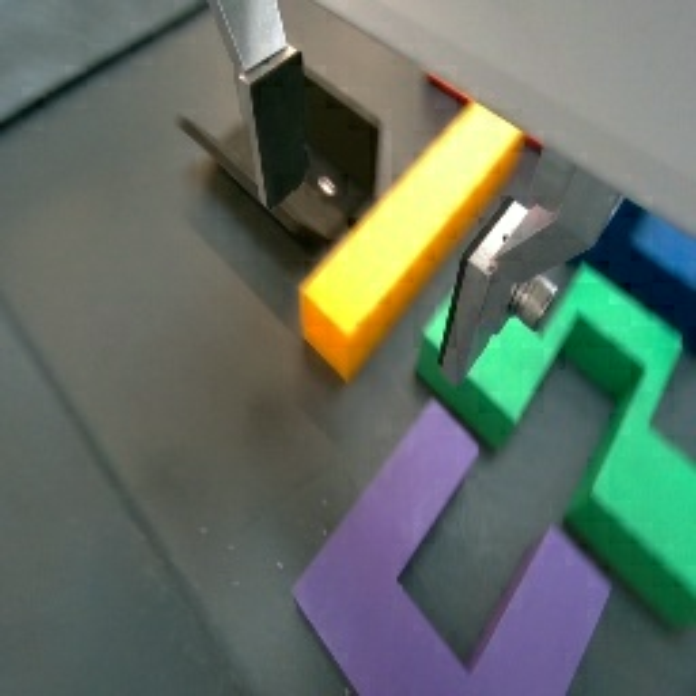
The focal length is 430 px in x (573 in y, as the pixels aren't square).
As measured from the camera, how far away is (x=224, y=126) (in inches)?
14.20

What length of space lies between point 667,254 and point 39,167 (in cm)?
45.5

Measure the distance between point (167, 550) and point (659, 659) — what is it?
9.54 inches

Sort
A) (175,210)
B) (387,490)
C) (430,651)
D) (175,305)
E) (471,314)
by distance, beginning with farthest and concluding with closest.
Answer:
1. (175,210)
2. (175,305)
3. (387,490)
4. (430,651)
5. (471,314)

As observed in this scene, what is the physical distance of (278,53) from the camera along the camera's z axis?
15.1 centimetres

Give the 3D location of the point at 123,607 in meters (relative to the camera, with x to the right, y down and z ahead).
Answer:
(-0.095, 0.085, 0.183)

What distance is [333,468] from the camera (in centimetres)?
23.6

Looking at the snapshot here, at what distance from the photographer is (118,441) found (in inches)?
9.49

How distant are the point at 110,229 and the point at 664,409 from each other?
1.249ft

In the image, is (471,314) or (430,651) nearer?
(471,314)

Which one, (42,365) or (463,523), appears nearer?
(463,523)

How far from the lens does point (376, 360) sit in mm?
266

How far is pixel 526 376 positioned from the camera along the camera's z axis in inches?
8.94

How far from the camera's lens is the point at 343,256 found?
251 mm

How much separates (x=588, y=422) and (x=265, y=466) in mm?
190

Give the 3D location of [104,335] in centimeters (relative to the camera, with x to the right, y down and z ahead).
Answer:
(-15.1, -0.6, 27.1)

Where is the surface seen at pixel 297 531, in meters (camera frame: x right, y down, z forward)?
(-0.022, 0.072, 0.222)

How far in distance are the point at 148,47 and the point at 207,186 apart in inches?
6.67

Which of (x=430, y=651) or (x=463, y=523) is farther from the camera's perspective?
(x=463, y=523)

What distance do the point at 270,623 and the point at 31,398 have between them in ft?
0.530

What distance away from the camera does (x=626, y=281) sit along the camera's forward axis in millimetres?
277

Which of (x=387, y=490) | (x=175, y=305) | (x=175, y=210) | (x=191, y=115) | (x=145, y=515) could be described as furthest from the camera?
(x=191, y=115)

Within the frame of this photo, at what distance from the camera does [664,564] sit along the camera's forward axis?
7.45 inches
